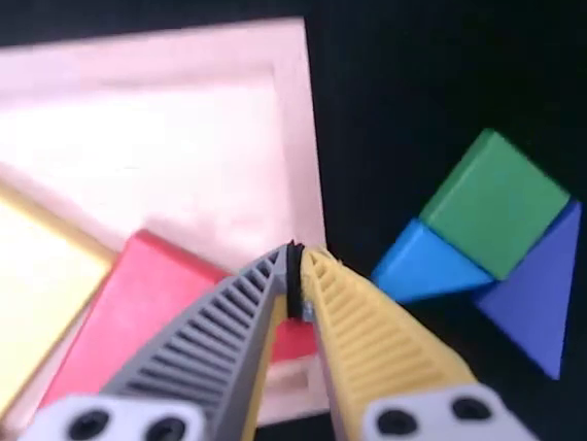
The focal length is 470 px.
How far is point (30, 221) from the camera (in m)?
0.130
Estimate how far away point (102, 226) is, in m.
0.135
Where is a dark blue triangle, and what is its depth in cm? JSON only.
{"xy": [534, 292], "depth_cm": 15.7}
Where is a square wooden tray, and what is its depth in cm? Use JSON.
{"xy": [294, 101], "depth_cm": 13.2}
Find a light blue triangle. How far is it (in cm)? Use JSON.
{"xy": [427, 269], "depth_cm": 14.8}
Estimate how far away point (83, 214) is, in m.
0.133
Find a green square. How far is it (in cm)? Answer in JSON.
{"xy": [493, 203], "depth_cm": 14.6}
